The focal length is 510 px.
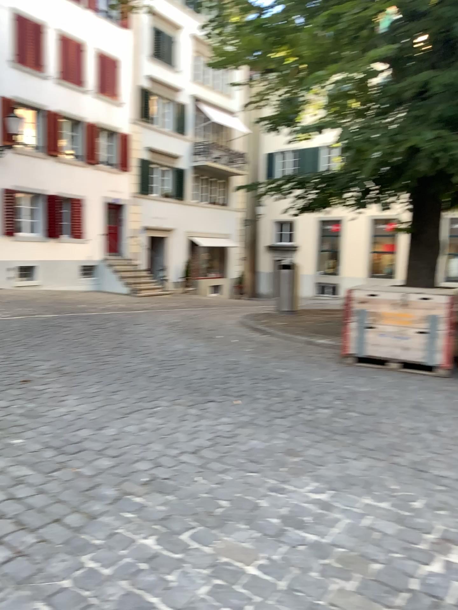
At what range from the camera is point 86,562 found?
6.60 feet

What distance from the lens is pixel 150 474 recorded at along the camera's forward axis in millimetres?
2830

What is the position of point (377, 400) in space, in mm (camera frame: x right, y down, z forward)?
(1351, 927, 4602)

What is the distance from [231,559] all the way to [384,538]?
0.73 metres

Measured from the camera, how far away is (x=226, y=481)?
2793 mm

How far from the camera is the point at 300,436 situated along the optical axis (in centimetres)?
358

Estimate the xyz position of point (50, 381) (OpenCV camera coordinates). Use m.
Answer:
(-1.62, 0.76, 4.62)

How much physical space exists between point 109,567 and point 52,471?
38.6 inches

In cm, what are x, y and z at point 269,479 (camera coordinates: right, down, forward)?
(23, 102, 285)

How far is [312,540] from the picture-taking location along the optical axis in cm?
225

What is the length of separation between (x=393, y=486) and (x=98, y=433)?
6.22 feet

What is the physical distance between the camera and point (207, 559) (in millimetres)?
2074

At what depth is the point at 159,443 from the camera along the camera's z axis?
3295 mm

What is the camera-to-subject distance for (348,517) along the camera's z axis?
2479 mm

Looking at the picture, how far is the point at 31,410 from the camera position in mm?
3842
